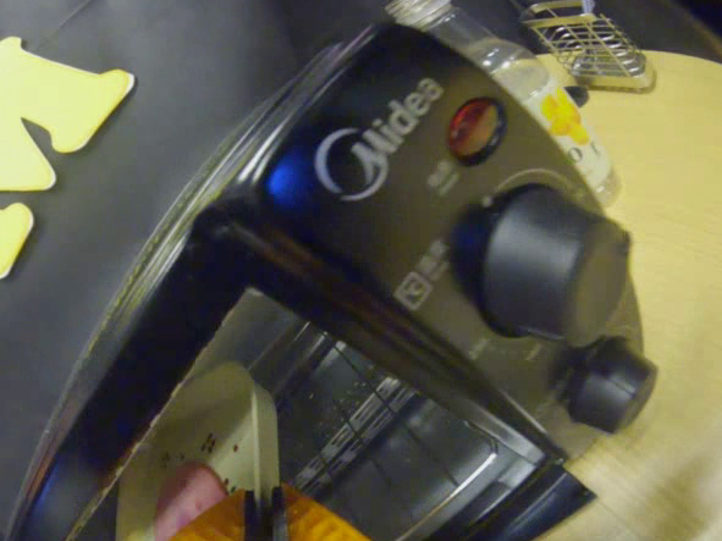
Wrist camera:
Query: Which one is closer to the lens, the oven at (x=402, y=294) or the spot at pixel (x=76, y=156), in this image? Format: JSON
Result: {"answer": "oven at (x=402, y=294)"}
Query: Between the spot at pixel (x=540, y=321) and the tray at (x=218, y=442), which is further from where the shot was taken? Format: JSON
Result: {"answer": "tray at (x=218, y=442)"}
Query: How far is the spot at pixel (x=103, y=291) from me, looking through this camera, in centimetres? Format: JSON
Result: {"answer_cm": 42.2}
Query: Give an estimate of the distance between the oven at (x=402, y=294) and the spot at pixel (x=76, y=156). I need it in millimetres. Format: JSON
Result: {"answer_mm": 503}
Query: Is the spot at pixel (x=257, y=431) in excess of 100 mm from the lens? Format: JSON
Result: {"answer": true}
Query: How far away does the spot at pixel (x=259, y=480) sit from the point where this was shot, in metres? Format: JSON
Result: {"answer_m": 0.122}
